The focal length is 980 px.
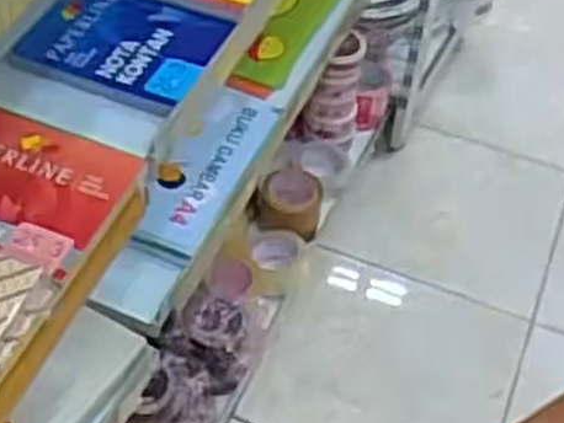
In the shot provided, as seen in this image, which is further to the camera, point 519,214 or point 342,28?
point 519,214

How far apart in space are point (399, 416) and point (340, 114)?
51.9 centimetres

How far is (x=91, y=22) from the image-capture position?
105.0 centimetres

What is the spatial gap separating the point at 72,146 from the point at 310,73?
2.110ft

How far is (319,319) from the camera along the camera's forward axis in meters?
1.682

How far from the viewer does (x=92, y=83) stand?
101.8 centimetres

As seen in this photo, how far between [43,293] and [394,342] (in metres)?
0.959

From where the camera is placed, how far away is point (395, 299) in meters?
1.809

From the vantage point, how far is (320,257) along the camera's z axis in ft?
5.737

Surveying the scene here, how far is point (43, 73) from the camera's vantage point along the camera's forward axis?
101.7 cm

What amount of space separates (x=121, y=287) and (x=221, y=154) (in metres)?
0.246

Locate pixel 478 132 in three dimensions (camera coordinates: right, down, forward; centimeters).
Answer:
(40.1, -16.6, 210.0)

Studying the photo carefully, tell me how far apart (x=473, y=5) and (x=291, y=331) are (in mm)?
815

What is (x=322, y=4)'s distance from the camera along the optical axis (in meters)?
1.521

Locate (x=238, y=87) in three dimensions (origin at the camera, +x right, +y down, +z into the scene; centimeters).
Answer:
(-6.2, -17.4, 137.7)

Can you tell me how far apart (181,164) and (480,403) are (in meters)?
0.672

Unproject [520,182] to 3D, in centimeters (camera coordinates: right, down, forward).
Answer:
(46.0, -5.8, 200.3)

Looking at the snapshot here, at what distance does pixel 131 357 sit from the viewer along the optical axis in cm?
110.9

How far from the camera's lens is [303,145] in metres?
1.734
